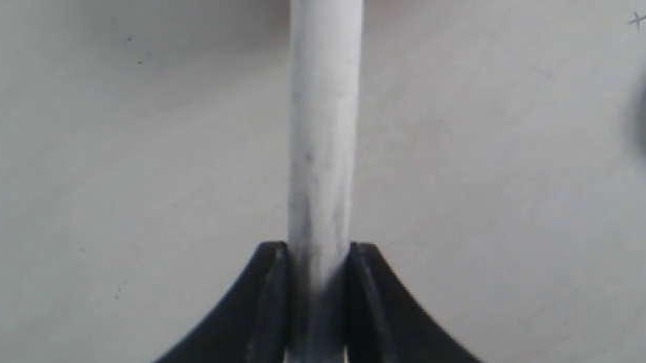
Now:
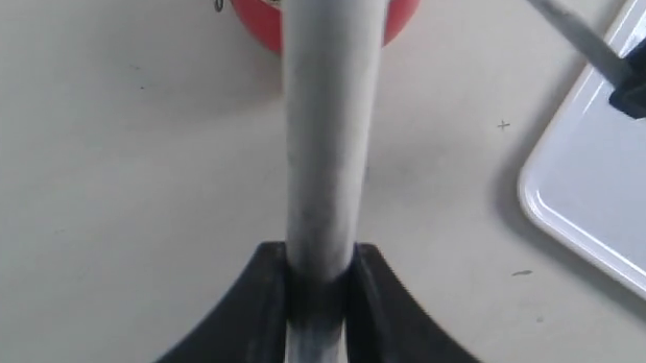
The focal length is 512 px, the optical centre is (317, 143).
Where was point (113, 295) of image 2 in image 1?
[152, 317]
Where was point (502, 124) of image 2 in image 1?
[636, 19]
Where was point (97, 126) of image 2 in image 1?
[98, 120]
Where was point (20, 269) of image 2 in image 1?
[49, 297]
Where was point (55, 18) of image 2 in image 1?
out of view
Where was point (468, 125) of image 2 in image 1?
[580, 31]
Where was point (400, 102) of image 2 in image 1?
[473, 17]
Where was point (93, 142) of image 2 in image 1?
[97, 139]
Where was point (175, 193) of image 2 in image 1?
[200, 187]
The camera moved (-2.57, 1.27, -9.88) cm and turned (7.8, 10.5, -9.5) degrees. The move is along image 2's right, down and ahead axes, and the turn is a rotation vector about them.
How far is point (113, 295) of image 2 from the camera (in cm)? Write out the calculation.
Match in image 1: (152, 317)
Lens distortion: small
Corrected for the turn = (152, 317) rotated by (-7.8, -10.5, 9.5) degrees = (-11, 376)
Disparity in x = -11 - 113 = -124 px
Pixels from centre = -11 - 317 = -328 px
Depth = (focal length · move right - pixels from centre · move ahead) / disparity = (512 · (-2.57) - (-328) · (-9.88)) / (-124) = (-1315.84 - 3240.64) / (-124) = -4556.48 / (-124) = 36.7 cm
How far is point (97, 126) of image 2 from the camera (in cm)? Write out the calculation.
Match in image 1: (98, 120)
Lens distortion: small
Corrected for the turn = (98, 120) rotated by (-7.8, -10.5, 9.5) degrees = (-21, 143)
Disparity in x = -21 - 97 = -118 px
Pixels from centre = -21 - 317 = -338 px
Depth = (focal length · move right - pixels from centre · move ahead) / disparity = (512 · (-2.57) - (-338) · (-9.88)) / (-118) = (-1315.84 - 3339.44) / (-118) = -4655.28 / (-118) = 39.5 cm
